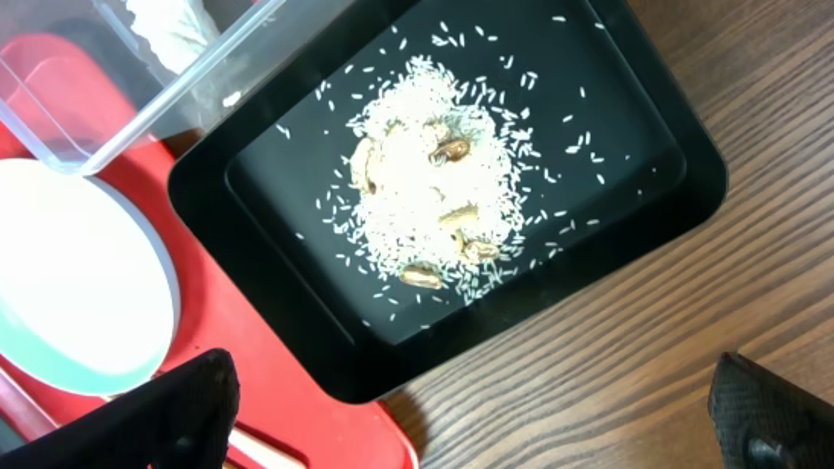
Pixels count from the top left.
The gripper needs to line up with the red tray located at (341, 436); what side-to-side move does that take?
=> 100 millimeters to the left
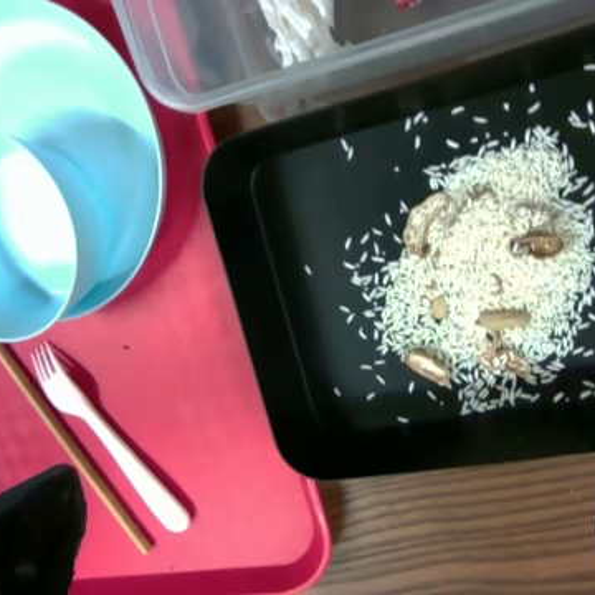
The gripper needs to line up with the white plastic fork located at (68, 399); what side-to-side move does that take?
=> 182 millimeters to the left
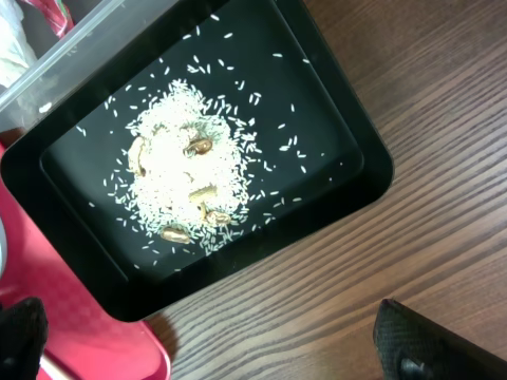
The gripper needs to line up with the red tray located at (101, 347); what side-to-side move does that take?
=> 121 millimeters to the left
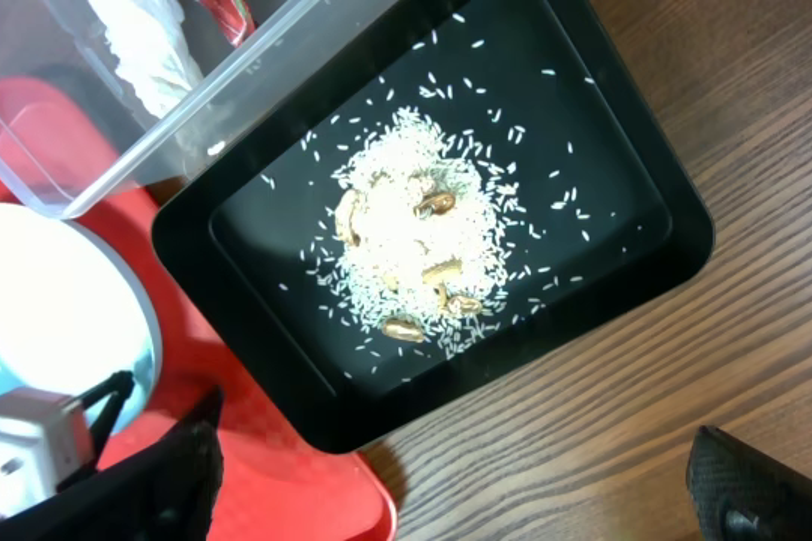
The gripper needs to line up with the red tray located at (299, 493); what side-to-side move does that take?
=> 121 millimeters to the left
